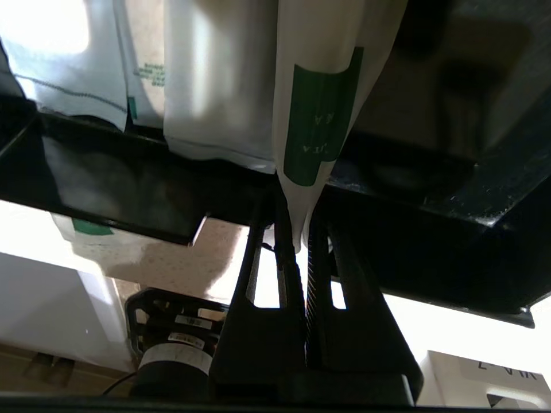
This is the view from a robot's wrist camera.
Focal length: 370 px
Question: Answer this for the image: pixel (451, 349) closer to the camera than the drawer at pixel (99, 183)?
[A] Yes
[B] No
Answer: B

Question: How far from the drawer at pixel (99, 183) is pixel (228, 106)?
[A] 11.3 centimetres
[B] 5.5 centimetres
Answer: B

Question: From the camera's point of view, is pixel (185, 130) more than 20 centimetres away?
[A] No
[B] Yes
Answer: A

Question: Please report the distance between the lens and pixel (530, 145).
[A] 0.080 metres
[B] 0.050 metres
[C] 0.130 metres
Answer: C

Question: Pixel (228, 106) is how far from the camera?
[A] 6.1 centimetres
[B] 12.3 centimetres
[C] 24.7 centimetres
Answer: B

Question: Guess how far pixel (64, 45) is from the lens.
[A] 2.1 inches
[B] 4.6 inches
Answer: B

